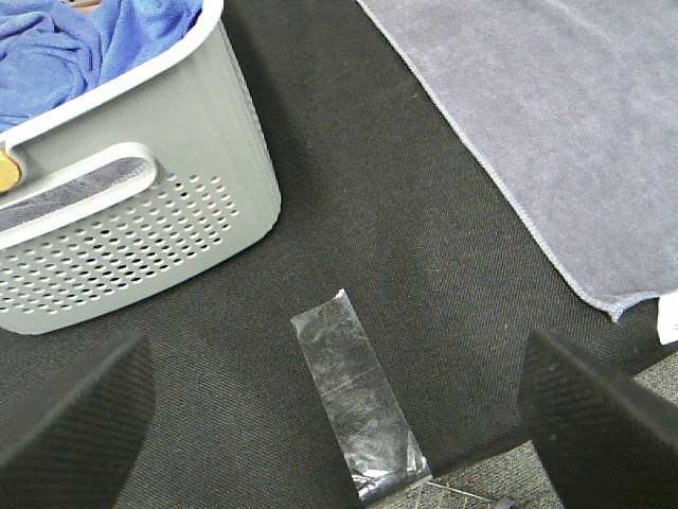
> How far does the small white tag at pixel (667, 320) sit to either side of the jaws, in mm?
Right: 217 millimetres.
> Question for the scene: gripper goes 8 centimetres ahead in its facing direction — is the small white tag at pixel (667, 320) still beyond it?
Yes.
